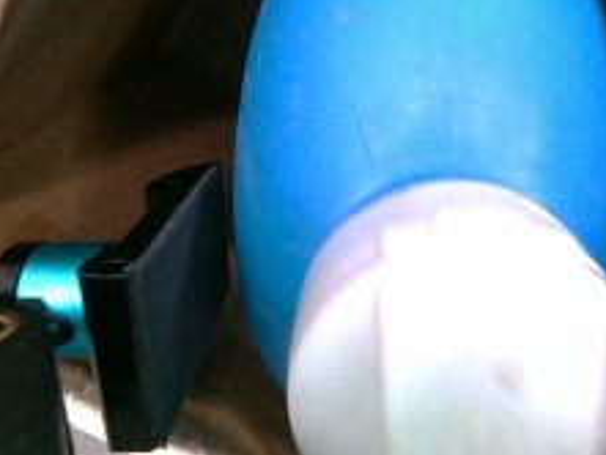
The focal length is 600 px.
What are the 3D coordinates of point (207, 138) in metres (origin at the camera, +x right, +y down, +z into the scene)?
(-0.030, -0.028, 0.191)

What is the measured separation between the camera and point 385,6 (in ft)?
0.257

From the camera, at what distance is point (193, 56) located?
23.5 cm

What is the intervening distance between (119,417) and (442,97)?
5.7 centimetres

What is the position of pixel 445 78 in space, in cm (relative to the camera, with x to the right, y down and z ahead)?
(1.9, -2.0, 7.6)

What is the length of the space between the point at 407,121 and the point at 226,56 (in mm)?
173

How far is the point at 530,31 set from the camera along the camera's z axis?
0.079 metres

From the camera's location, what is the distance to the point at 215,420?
95mm

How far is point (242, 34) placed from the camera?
231 mm

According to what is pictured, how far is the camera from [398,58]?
7.8 centimetres

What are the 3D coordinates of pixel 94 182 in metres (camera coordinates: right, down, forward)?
(-0.047, -0.011, 0.141)

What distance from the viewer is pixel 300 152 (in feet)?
0.267

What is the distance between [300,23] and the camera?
86 mm

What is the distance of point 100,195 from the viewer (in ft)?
0.454
